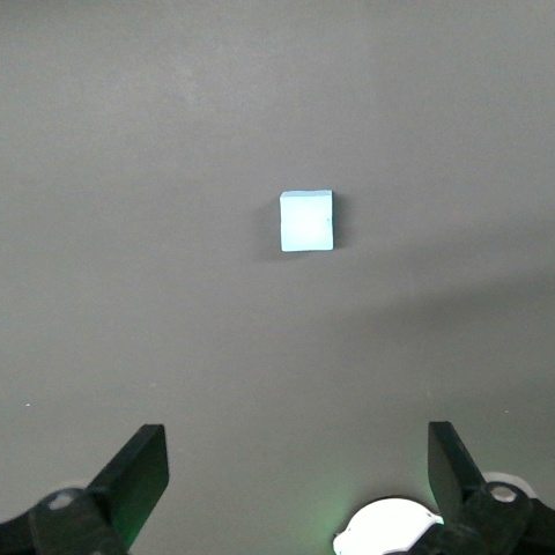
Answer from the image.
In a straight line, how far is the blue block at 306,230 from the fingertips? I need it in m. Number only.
0.366
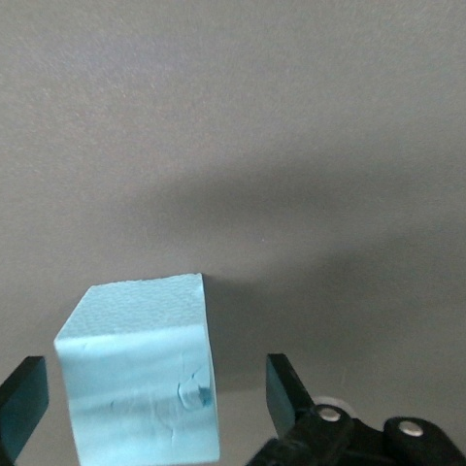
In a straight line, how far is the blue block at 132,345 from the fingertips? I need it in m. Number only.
0.039
